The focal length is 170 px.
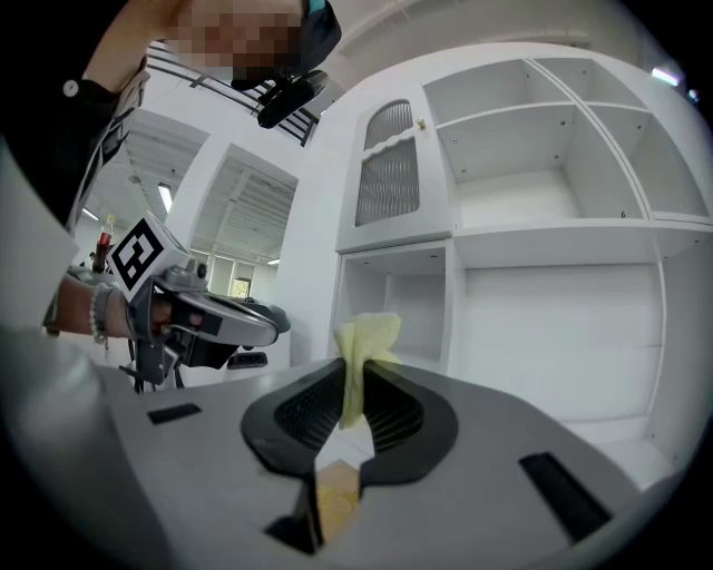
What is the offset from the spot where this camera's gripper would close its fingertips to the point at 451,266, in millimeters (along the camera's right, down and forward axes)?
(179, -77, 167)

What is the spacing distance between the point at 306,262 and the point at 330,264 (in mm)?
265

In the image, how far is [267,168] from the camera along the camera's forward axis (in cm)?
143.9

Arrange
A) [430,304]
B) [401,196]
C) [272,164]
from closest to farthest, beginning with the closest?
[401,196], [430,304], [272,164]

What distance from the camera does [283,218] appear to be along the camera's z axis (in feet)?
9.66

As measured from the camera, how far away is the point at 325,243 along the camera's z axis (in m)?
1.01

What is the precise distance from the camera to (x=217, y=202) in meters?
2.19

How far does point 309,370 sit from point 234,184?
272.3cm

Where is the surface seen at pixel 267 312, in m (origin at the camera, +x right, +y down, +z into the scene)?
(-0.387, 0.143, 0.691)

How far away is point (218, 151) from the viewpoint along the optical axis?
985mm

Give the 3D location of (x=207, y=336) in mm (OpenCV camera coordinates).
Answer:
(-133, 51, 118)

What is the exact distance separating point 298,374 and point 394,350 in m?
0.56

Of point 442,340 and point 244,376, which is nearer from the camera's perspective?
point 442,340

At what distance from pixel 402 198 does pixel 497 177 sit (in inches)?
15.80

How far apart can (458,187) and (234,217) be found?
3733mm

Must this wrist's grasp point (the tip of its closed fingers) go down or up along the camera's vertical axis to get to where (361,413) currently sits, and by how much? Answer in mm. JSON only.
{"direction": "down", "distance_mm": 41}

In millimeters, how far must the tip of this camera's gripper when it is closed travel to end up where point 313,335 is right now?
889

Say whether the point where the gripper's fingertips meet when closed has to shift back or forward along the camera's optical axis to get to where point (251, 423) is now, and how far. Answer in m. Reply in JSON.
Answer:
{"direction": "back", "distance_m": 0.066}

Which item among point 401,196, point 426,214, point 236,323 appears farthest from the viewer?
point 401,196

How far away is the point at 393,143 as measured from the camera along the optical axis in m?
0.40

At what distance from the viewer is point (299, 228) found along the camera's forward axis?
1.32 metres

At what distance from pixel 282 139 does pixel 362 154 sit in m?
1.66

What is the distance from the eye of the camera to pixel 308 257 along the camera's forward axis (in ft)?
3.68

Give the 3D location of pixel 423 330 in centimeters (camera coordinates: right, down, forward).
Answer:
(22.8, 16.5, 51.9)

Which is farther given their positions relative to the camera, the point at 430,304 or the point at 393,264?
the point at 430,304

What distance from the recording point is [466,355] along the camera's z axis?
415mm

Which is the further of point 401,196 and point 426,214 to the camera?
point 401,196
